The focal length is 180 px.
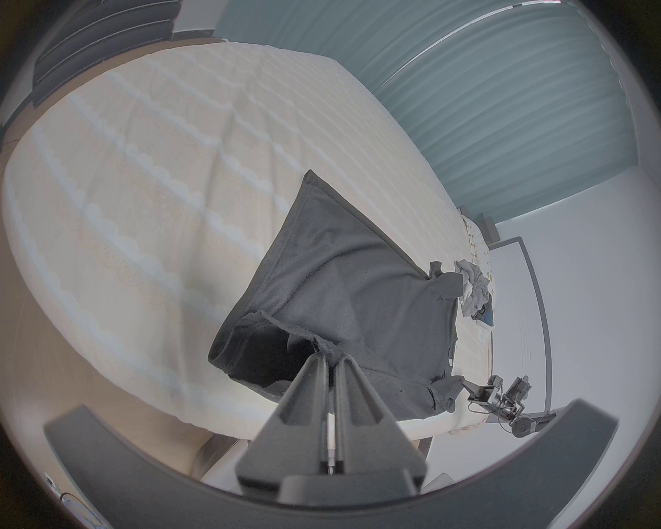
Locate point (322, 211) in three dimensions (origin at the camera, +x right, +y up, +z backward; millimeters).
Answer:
(-10, 77, -255)

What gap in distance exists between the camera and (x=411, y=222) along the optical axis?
475 millimetres

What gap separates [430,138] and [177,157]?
1648 millimetres

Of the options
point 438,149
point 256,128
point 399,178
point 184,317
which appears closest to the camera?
point 184,317

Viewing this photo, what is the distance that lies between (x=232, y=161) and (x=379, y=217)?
0.29 m

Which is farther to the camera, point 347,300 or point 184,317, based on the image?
point 347,300

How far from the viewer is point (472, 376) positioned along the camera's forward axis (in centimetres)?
58.5

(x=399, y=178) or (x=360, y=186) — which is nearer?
(x=360, y=186)

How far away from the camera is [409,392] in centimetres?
26.3

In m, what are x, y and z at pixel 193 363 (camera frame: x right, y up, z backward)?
(-0.120, -0.088, -0.121)

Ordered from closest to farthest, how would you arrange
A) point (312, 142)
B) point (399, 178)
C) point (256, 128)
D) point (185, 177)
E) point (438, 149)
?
point (185, 177), point (256, 128), point (312, 142), point (399, 178), point (438, 149)

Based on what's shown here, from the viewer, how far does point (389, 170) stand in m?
0.49

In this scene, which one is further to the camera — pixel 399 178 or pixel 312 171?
pixel 399 178

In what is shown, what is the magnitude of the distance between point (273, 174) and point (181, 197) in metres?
0.12

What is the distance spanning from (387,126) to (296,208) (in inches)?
31.60

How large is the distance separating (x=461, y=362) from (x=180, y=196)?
866 mm

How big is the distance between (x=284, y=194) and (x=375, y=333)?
0.807 ft

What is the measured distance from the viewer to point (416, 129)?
1113 mm

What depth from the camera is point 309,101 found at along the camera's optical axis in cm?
34.1

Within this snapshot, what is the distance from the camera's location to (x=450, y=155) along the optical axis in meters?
1.17

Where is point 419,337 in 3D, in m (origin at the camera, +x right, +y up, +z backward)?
(0.197, -0.159, -0.347)

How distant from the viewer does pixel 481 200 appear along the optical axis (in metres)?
1.37

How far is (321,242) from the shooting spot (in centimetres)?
23.7
